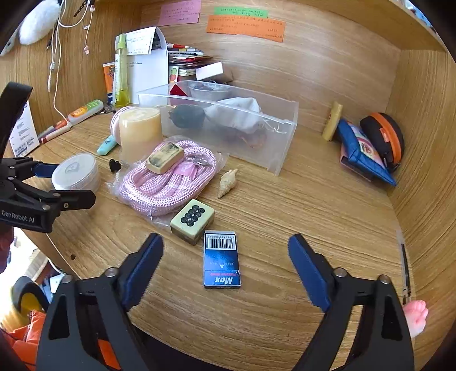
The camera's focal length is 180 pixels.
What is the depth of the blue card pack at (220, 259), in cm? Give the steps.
Physical size ≈ 2.7 cm
Endpoints: (203, 259), (238, 259)
Size in the image = 238 - 203 = 35 px
Depth = focal length × physical size / size in the image = 180 × 2.7 / 35 = 13.9 cm
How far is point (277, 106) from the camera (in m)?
0.313
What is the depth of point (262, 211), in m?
0.182
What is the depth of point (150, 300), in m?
0.102
